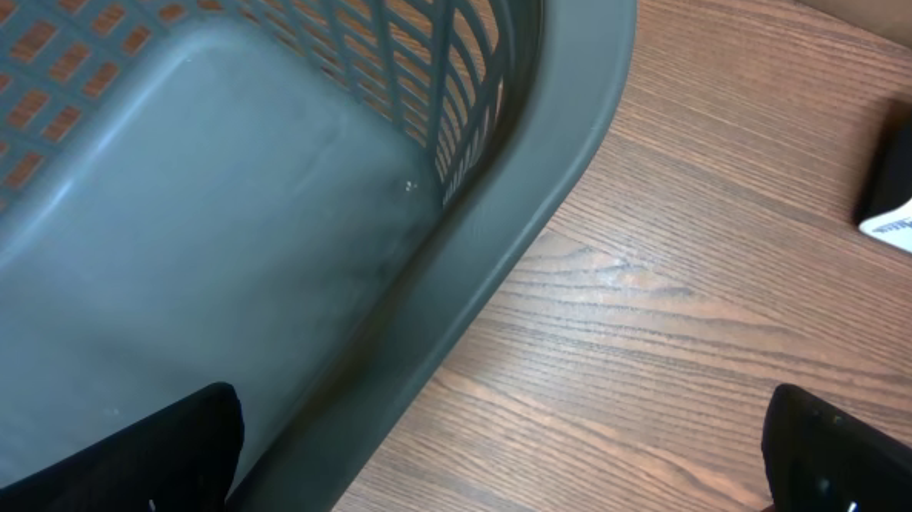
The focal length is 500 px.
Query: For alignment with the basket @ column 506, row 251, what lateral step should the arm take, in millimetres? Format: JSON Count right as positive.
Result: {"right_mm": 3}
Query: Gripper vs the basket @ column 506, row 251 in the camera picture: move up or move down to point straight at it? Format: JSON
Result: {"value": "up"}
